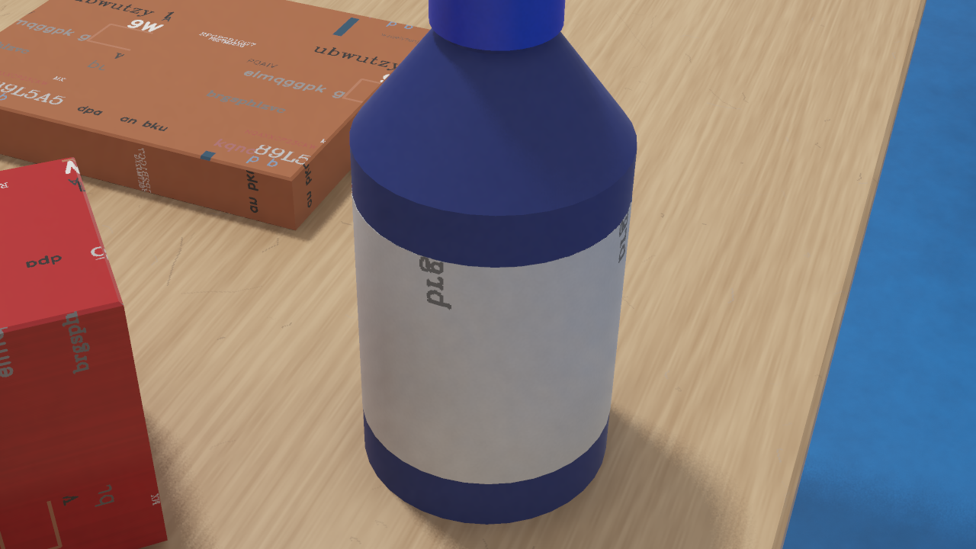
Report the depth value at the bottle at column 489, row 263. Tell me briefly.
The camera is 29.1 cm from the bottle at column 489, row 263.
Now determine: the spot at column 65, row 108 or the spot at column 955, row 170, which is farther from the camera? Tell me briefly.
Farther: the spot at column 955, row 170
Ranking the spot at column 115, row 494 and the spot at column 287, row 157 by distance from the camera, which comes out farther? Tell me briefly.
Farther: the spot at column 287, row 157
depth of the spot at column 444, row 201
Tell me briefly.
I'd say 28.5 cm.
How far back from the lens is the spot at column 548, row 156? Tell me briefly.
It's about 28.6 cm away.
